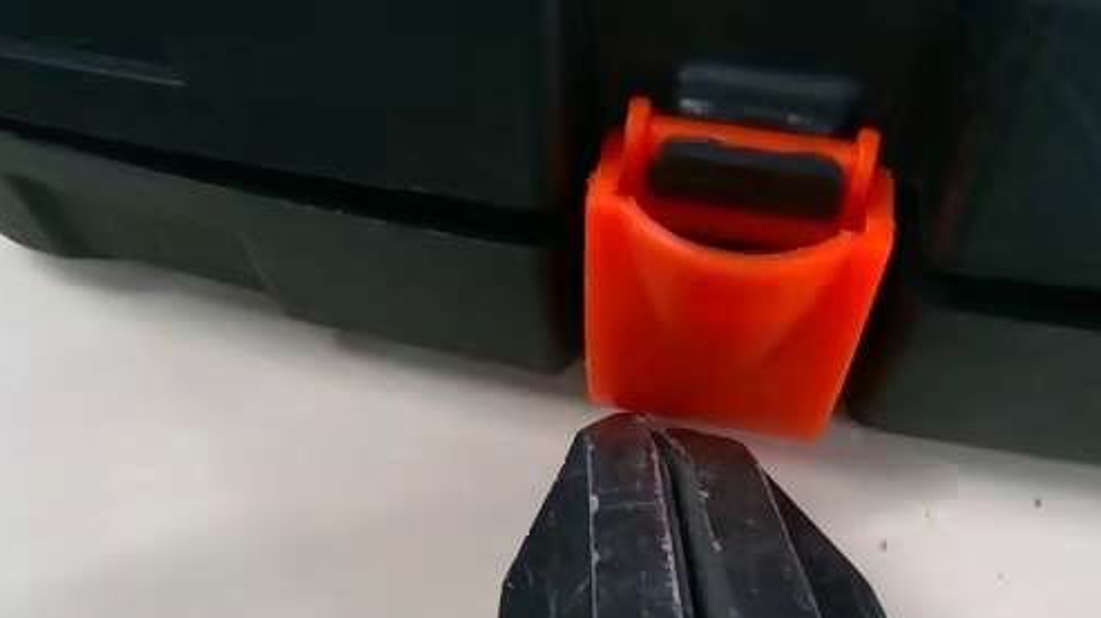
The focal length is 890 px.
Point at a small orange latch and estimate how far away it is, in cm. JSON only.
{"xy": [729, 297], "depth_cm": 7.6}
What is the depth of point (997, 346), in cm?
8.2
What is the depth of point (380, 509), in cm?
9.7
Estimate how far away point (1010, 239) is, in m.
0.07
